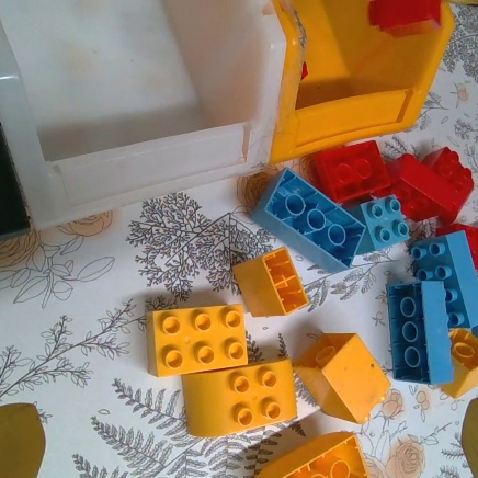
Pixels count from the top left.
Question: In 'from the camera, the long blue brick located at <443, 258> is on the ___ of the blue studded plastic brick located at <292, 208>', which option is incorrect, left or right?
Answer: left

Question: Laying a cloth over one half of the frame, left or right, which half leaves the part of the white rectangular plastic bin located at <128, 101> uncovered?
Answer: right

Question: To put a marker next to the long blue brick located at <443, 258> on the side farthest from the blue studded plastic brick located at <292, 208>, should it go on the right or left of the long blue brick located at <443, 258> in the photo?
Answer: right

